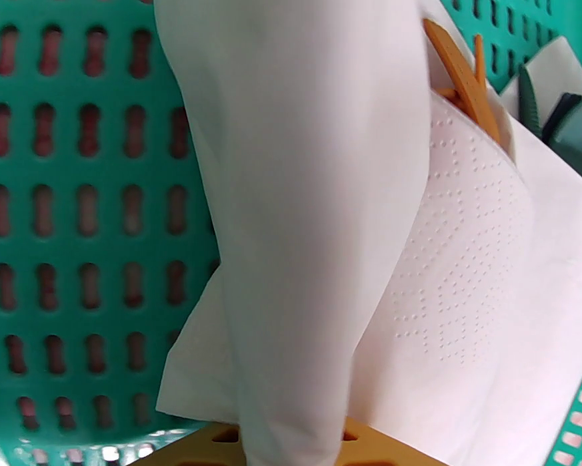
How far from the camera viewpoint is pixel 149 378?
3.53 inches

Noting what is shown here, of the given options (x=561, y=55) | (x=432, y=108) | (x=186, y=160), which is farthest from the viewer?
(x=561, y=55)

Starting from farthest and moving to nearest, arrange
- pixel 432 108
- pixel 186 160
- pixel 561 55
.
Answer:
pixel 561 55 > pixel 186 160 > pixel 432 108

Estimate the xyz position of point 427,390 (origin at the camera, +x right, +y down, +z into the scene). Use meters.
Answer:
(0.027, 0.031, 0.082)

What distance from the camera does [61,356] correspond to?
0.08 m

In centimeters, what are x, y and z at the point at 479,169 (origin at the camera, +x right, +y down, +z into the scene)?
(3.0, -1.0, 6.8)

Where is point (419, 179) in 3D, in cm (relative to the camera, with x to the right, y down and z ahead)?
(1.9, -0.8, 6.3)

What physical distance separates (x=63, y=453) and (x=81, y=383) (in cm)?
2.1

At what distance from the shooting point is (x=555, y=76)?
0.407ft

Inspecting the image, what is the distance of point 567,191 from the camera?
104 mm

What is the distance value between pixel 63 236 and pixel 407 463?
2.90 inches

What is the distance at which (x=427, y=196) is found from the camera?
6.8 centimetres

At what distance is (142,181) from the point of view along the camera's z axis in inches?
3.19

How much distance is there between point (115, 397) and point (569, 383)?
142 mm

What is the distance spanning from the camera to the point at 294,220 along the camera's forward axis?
0.137 ft

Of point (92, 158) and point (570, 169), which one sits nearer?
point (92, 158)

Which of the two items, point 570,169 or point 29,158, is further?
point 570,169

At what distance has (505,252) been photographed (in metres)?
0.08

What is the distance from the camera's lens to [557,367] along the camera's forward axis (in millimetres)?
121

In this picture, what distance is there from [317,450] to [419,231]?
0.04 meters

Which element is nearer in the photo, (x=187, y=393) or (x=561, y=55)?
(x=187, y=393)

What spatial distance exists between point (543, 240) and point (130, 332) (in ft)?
0.34

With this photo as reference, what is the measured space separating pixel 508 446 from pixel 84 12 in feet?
0.56
